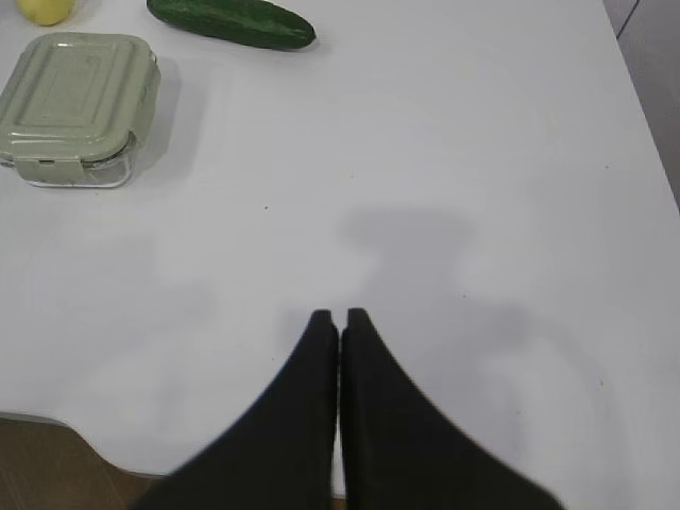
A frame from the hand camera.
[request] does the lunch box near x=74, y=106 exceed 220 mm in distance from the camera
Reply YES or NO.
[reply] YES
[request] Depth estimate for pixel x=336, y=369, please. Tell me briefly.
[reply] Estimated at 94 mm.
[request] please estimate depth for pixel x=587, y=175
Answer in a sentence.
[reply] It's 468 mm away.
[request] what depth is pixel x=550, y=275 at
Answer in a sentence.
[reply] It's 408 mm away.
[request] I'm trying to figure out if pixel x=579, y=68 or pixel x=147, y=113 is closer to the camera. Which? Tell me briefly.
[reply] pixel x=147, y=113
